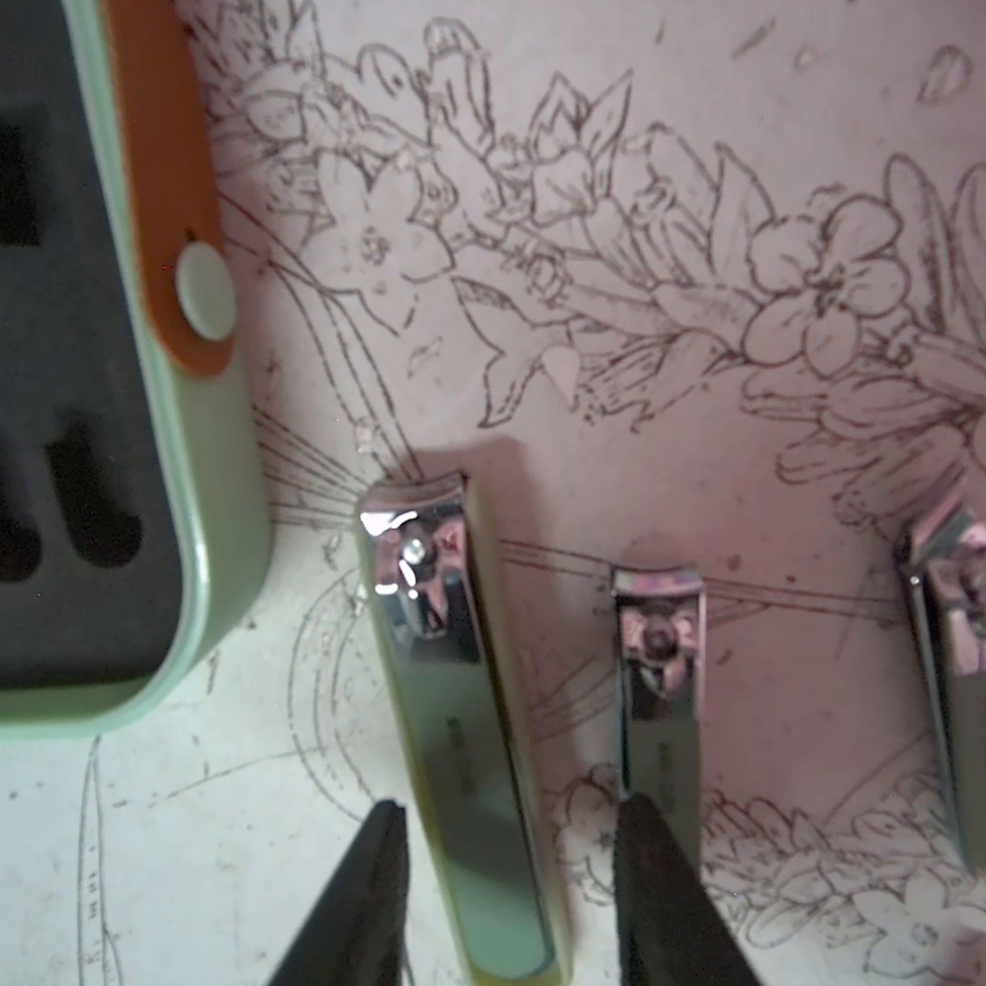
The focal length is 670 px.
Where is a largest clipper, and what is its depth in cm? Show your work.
Position in the image: (452, 700)
Edges: (405, 756), (517, 731)
Size in the image = sqrt((517 - 405)^2 + (756 - 731)^2) = 115 px
Physical size: about 1.7 cm
Distance = focal length * physical size / size in the image = 670 * 1.7 / 115 = 9.9 cm
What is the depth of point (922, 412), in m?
0.091
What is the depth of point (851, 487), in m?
0.094
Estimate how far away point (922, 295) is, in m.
0.088
